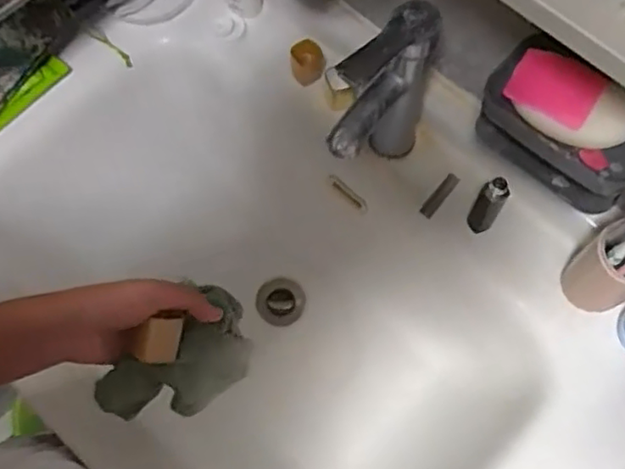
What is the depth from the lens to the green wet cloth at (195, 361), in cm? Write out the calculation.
Opposite edges: (108, 414), (237, 300)
Physical span parallel to the image plane ~ 13.6 cm
Apparent span = sqrt((237 - 108)**2 + (414 - 300)**2) = 172 px
Focal length ~ 630 px
Depth = focal length * physical span / apparent span = 630 * 13.6 / 172 = 49.8 cm
